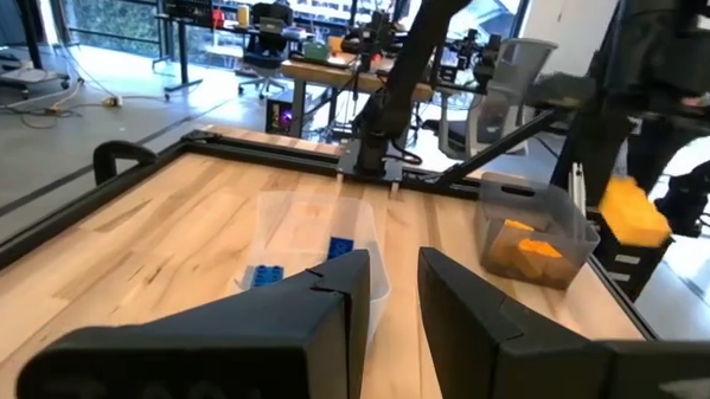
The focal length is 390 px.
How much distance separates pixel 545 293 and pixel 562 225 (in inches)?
5.51

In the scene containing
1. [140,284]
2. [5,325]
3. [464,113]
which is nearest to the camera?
[5,325]

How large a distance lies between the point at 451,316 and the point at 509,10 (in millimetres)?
4544

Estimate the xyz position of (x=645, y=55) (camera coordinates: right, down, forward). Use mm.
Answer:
(241, -120, 312)

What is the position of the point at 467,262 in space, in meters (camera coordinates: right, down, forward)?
(0.163, 0.091, 0.556)

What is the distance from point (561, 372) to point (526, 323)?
2.3 centimetres

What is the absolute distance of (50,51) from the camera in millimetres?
3996

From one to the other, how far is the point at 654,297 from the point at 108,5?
5464mm

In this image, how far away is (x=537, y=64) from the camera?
222.1 centimetres

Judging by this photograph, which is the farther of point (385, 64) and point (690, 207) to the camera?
point (385, 64)

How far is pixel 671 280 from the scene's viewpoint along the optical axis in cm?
224.4

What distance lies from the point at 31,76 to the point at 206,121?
154.0cm

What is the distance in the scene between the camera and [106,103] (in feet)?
10.883

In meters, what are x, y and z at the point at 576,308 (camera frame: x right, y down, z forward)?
(0.287, 0.141, 0.492)

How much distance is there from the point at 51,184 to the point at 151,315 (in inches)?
92.24

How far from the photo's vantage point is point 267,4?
3483 millimetres

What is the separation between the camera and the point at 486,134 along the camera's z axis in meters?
2.268

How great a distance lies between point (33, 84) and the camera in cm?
324.7

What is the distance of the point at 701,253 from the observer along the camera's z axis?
2.591 meters

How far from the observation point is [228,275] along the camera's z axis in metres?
0.456

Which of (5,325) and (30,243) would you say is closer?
(5,325)

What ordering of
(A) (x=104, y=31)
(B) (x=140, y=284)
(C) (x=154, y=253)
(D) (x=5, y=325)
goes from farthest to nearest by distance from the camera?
1. (A) (x=104, y=31)
2. (C) (x=154, y=253)
3. (B) (x=140, y=284)
4. (D) (x=5, y=325)
